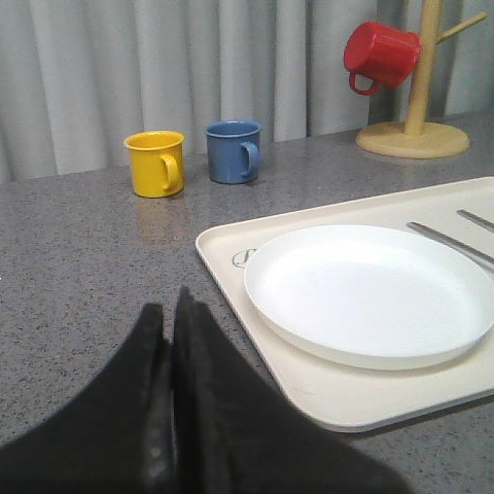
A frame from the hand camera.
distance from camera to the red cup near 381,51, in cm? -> 64.9
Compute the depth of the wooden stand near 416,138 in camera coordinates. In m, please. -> 0.732
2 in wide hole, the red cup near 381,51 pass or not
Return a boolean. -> False
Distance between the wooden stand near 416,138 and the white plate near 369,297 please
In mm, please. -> 420
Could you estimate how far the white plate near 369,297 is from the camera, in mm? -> 405
